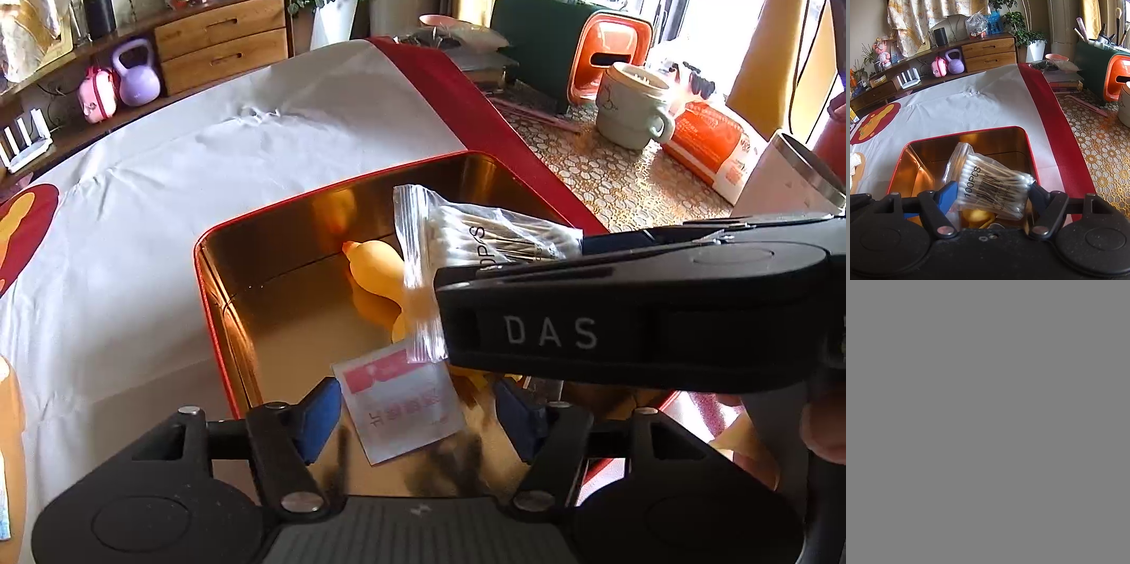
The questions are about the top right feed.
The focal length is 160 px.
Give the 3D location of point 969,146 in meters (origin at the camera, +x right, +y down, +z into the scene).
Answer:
(-0.021, 0.006, 0.165)

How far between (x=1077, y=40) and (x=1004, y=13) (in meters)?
0.789

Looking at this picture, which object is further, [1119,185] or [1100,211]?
[1119,185]

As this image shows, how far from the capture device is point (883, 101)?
5.621 ft

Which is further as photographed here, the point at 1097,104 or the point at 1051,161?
the point at 1097,104

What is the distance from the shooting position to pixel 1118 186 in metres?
0.179

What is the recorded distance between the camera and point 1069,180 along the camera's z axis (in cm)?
20.4

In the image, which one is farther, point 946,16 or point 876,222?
point 946,16

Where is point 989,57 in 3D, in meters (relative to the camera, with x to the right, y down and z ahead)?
(-0.007, -0.808, 1.421)

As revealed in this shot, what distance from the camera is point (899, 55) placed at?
5.010 feet

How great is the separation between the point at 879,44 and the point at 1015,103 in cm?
203.6

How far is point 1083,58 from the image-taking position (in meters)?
0.312

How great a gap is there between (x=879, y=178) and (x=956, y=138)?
0.660 ft

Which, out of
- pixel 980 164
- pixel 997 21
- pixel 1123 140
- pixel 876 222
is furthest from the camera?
pixel 997 21

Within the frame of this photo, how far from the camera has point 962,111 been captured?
0.383m

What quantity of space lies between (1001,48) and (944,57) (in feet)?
1.945

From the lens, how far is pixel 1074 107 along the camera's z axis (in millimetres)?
333

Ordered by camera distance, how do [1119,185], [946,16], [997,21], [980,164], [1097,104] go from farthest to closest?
[997,21], [946,16], [1097,104], [1119,185], [980,164]

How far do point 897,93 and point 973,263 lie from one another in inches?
78.16

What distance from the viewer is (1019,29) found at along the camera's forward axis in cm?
132.6

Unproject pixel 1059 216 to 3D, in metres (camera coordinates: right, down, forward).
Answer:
(0.032, 0.035, 0.063)

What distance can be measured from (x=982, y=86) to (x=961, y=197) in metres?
0.376

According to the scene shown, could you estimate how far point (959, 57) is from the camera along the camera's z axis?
56.84 inches
